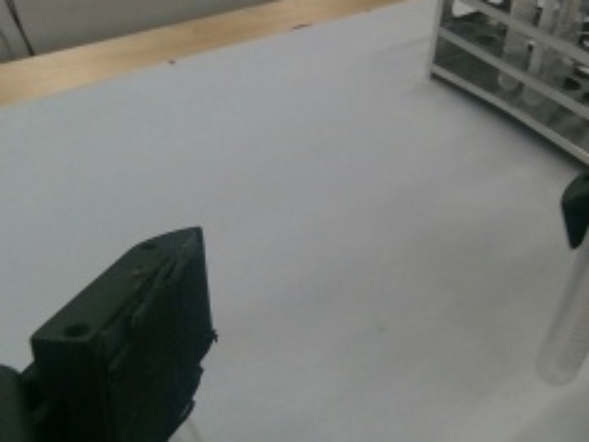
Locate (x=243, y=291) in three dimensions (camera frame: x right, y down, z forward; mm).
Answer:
(-24, 35, 265)

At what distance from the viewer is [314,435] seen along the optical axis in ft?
0.691

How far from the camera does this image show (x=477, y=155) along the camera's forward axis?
344 mm

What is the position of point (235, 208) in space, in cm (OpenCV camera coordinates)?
(-3.2, -0.7, 30.8)

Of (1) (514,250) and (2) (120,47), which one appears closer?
(1) (514,250)

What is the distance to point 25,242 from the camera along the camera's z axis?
29.0 cm

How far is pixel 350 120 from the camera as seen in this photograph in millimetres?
374

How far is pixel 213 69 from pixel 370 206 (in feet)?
0.610

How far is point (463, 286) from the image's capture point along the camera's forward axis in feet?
0.868

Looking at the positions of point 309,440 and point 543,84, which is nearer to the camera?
point 309,440

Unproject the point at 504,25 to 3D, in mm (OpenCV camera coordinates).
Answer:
(152, -142, 374)

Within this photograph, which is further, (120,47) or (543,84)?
(120,47)

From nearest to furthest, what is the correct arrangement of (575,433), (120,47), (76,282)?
(575,433) → (76,282) → (120,47)

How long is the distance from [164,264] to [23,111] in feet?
1.121

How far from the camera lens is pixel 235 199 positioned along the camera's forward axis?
12.41 inches

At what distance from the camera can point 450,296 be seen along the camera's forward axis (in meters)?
0.260

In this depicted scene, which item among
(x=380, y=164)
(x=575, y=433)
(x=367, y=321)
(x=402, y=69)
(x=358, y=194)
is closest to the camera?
(x=575, y=433)

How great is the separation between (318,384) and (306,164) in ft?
0.503

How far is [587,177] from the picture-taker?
0.160 m

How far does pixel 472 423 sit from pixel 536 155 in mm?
206

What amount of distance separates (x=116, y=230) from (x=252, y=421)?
13.5 centimetres

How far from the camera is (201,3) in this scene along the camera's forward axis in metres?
2.127

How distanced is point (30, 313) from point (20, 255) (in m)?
0.040
